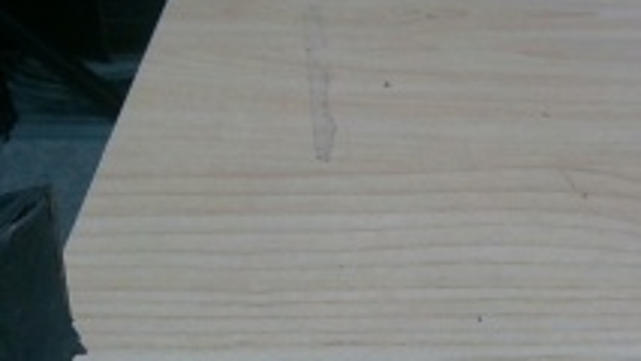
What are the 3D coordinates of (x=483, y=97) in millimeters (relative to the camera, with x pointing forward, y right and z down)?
(287, 71, -36)

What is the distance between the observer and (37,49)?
5.340ft

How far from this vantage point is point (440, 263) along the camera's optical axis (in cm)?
19.9

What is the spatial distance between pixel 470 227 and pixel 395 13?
0.622ft

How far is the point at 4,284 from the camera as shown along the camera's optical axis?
0.244 ft

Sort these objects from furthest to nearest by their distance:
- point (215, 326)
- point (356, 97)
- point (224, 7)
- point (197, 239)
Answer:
point (224, 7)
point (356, 97)
point (197, 239)
point (215, 326)

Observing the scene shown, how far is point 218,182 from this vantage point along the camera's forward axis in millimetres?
233

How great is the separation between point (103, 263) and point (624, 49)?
0.901 feet

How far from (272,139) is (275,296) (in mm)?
86

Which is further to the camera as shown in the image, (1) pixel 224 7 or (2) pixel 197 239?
(1) pixel 224 7

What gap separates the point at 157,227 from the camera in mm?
212

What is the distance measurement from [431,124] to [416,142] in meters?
0.016

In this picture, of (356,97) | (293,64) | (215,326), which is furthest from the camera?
(293,64)

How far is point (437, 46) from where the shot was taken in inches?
13.11

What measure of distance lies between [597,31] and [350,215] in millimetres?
211

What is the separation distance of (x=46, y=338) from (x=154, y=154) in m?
0.169

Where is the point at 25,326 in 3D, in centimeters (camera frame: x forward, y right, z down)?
(7.8, -3.5, 1.8)

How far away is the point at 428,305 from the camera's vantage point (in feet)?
0.607

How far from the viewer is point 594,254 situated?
0.203 meters

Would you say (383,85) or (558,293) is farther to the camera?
(383,85)

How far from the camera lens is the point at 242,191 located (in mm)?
228

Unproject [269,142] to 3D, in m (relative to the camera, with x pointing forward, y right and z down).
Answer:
(0.254, -0.020, -0.014)

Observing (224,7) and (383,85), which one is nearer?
(383,85)
